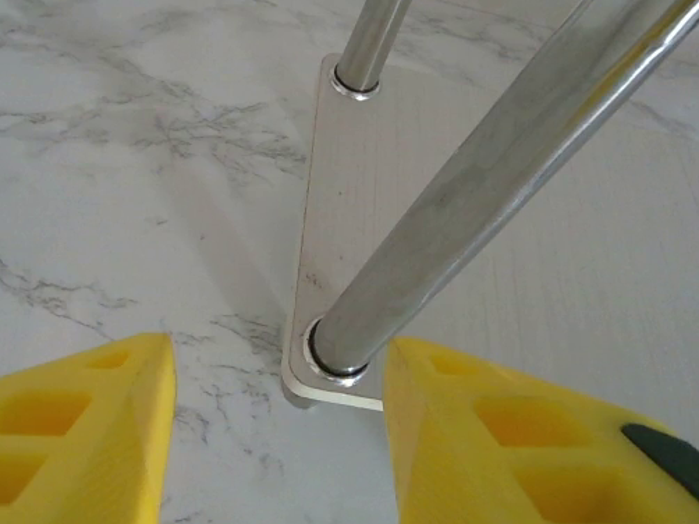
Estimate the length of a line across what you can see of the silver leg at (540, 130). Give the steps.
Actual size: about 1.8 cm
Endpoints: (501, 97), (570, 155)
Apparent size = sqrt((570 - 501)^2 + (155 - 97)^2) = 90 px
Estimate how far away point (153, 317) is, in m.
0.287
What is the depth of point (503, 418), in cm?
7.0
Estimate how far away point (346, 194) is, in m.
0.273
